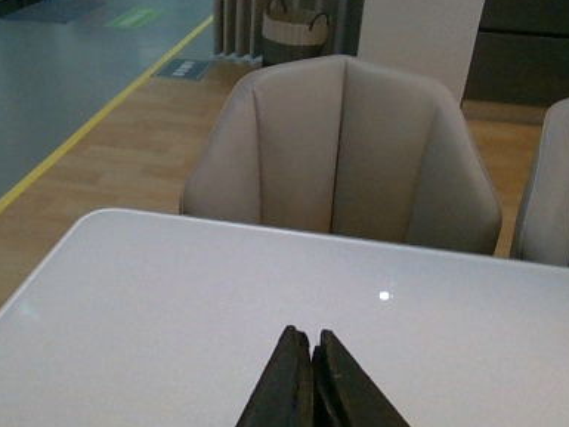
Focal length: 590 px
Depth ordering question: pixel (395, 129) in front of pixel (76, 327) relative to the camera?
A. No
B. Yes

A. No

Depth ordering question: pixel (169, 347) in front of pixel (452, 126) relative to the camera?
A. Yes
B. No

A. Yes

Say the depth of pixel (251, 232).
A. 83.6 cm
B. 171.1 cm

A. 83.6 cm

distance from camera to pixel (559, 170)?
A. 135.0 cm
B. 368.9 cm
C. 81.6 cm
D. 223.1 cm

C. 81.6 cm

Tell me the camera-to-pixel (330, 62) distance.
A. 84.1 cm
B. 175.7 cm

A. 84.1 cm

